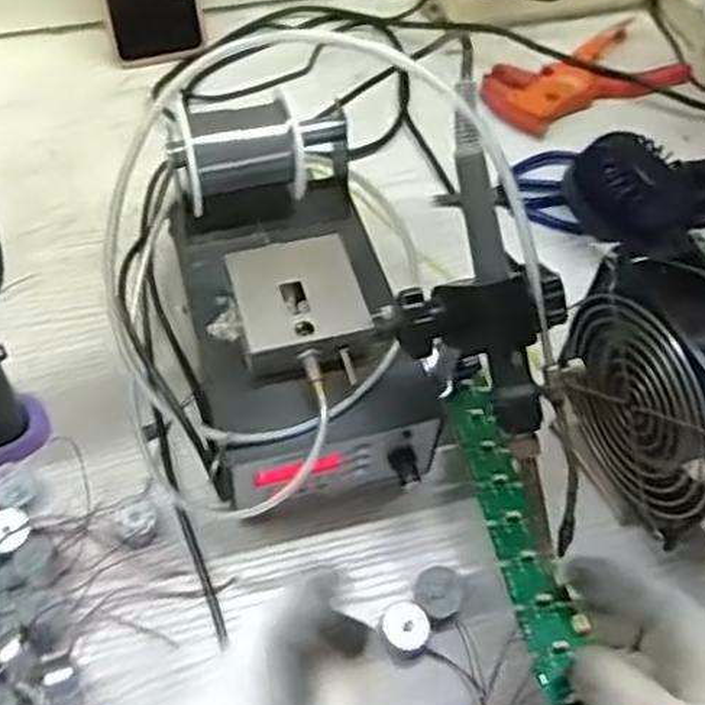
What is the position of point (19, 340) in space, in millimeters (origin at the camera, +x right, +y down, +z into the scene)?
(-208, -7, 492)

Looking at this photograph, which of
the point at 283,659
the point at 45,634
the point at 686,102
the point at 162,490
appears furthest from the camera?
the point at 686,102

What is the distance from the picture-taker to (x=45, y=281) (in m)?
0.521

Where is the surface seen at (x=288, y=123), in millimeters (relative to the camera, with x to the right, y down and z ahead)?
(-35, -124, 431)

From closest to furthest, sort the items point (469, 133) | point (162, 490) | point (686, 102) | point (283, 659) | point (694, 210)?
point (283, 659) < point (469, 133) < point (162, 490) < point (694, 210) < point (686, 102)

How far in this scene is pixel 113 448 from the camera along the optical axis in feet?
1.496

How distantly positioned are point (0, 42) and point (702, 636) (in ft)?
2.015

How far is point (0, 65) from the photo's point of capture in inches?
23.91

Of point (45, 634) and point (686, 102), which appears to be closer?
point (45, 634)

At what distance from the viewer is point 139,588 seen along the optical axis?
1.346ft

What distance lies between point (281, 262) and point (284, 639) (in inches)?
7.77

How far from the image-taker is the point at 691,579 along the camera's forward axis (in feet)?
1.435

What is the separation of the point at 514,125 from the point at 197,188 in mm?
294

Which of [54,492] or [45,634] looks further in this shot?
[54,492]

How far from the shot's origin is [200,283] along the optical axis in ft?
1.441

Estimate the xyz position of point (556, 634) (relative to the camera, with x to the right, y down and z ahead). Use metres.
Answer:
(0.091, 0.126, 0.381)

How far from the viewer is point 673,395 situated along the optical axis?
38.4 cm

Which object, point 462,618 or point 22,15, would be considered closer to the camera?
point 462,618

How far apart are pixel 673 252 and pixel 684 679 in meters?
0.192

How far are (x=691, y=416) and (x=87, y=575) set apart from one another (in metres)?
0.297

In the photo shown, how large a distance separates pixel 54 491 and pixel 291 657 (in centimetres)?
20.4

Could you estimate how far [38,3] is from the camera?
602mm

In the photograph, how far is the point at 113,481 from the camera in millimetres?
442
